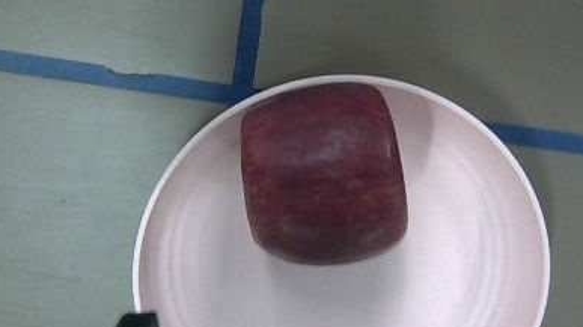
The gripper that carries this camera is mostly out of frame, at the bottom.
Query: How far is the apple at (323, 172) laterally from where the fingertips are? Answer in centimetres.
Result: Left by 1.3 centimetres
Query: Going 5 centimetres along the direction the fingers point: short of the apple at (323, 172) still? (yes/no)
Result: Yes
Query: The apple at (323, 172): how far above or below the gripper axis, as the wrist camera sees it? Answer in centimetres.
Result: Up by 1.0 centimetres
